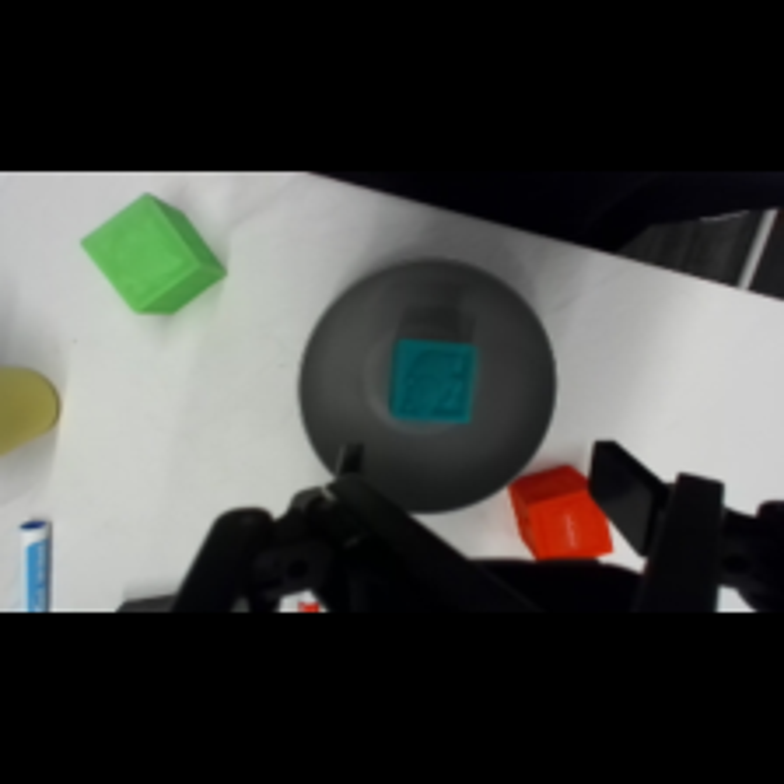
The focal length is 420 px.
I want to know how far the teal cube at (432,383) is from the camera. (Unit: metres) 0.289 m.
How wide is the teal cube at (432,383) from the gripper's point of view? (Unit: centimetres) 5.7 cm.
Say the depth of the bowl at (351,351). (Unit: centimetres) 33.2 cm.
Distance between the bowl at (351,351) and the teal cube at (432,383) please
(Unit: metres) 0.077 m.
